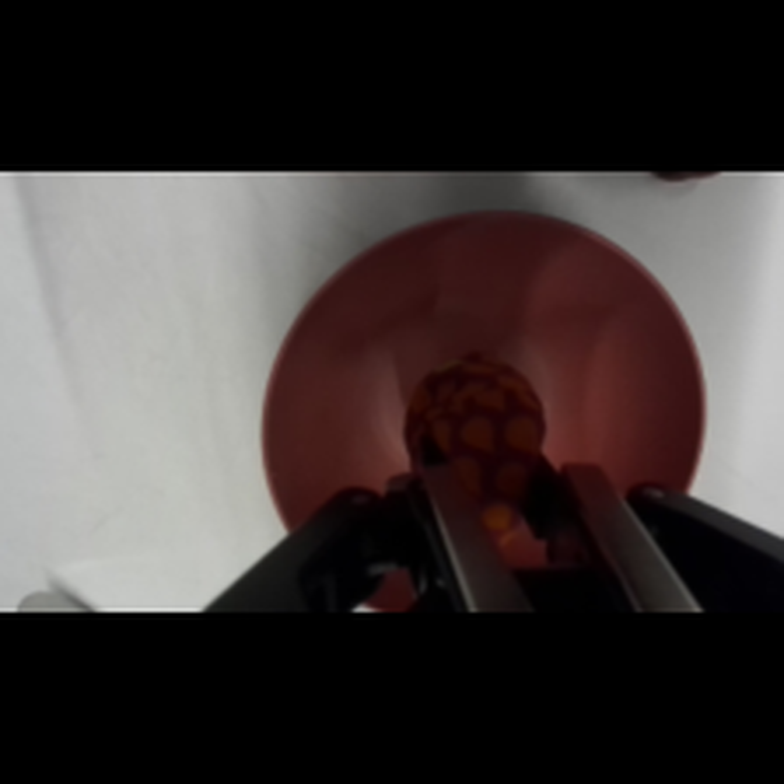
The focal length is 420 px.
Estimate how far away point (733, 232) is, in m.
0.202
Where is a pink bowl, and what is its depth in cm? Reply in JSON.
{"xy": [614, 365], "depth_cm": 19.0}
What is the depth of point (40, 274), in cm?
20.5
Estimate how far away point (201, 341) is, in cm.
21.3
